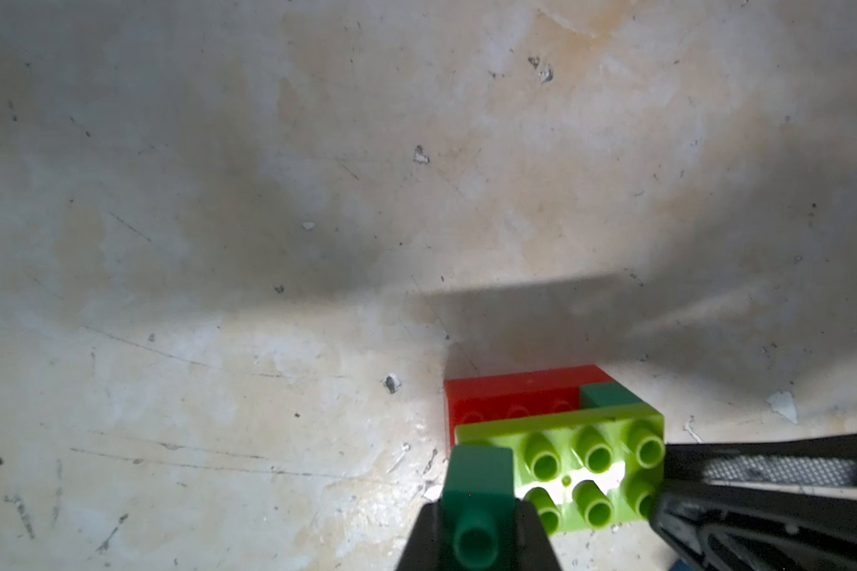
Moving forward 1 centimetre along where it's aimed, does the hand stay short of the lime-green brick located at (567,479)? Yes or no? Yes.
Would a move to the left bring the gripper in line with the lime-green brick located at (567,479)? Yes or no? No.
